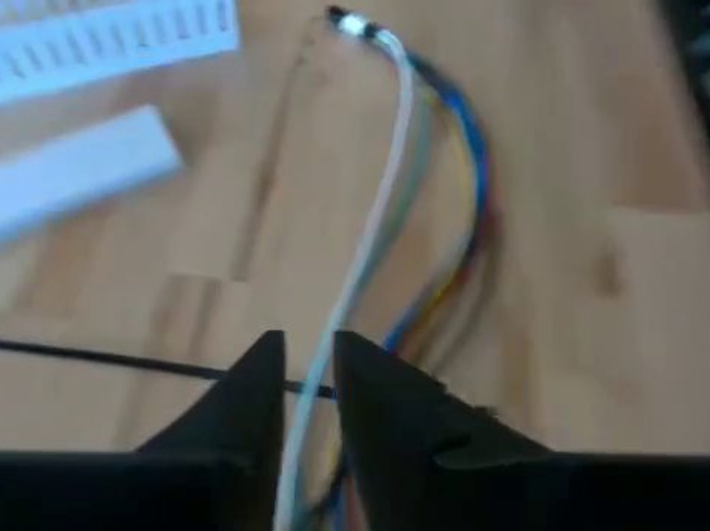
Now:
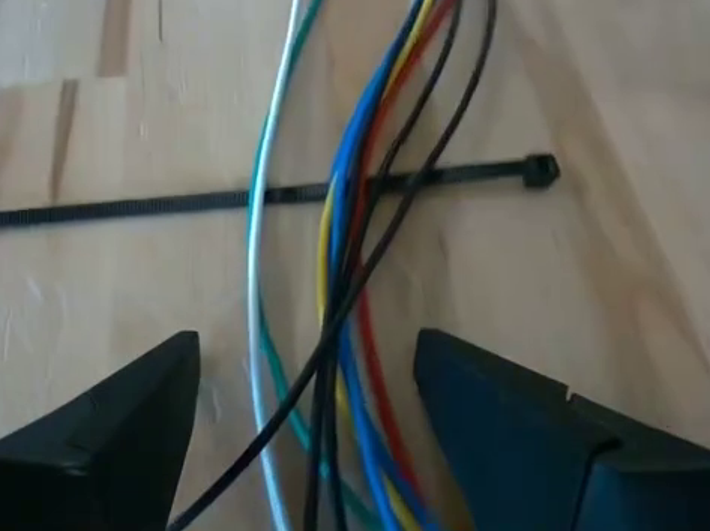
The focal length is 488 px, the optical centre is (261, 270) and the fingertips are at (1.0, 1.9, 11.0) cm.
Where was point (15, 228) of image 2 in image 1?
[170, 374]
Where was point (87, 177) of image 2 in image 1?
[216, 351]
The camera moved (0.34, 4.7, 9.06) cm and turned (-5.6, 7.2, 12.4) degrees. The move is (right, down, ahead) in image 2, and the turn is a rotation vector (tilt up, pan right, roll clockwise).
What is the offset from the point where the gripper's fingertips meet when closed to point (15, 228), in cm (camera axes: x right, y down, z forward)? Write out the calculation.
Match in image 1: (170, 374)
Lens distortion: small
Corrected for the turn = (170, 374) rotated by (5.6, -7.2, -12.4) degrees = (127, 351)
Parallax in y = 351 - 228 = 123 px
Pixels from centre = 351 - 270 = 81 px
Depth = (focal length * move down - pixels from centre * move ahead) / parallax = (488 * 4.7 - 81 * 9.06) / 123 = (2293.6 - 733.86) / 123 = 1559.74 / 123 = 12.7 cm
Right of the camera = (x - centre x) * depth / focal length = (15 - 261) * 12.7 / 488 = -6.4 cm
Down from the camera = (y - centre y) * depth / focal length = (228 - 270) * 12.7 / 488 = -1.1 cm
From the fingertips = (right, down, depth) - fingertips = (-6.4, -1.1, 12.7) - (1.0, 1.9, 11.0) = (-7.4, -3.0, 1.7) cm
If I closed now, would that point be between the fingertips? no
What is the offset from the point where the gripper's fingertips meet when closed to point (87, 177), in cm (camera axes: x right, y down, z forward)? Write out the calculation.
Match in image 1: (216, 351)
Lens distortion: small
Corrected for the turn = (216, 351) rotated by (5.6, -7.2, -12.4) degrees = (168, 318)
Parallax in y = 318 - 177 = 141 px
Pixels from centre = 318 - 270 = 48 px
Depth = (focal length * move down - pixels from centre * move ahead) / parallax = (488 * 4.7 - 48 * 9.06) / 141 = (2293.6 - 434.88) / 141 = 1858.72 / 141 = 13.2 cm
Right of the camera = (x - centre x) * depth / focal length = (87 - 261) * 13.2 / 488 = -4.7 cm
Down from the camera = (y - centre y) * depth / focal length = (177 - 270) * 13.2 / 488 = -2.5 cm
From the fingertips = (right, down, depth) - fingertips = (-4.7, -2.5, 13.2) - (1.0, 1.9, 11.0) = (-5.7, -4.4, 2.2) cm
If I closed now, would that point be between the fingertips? no
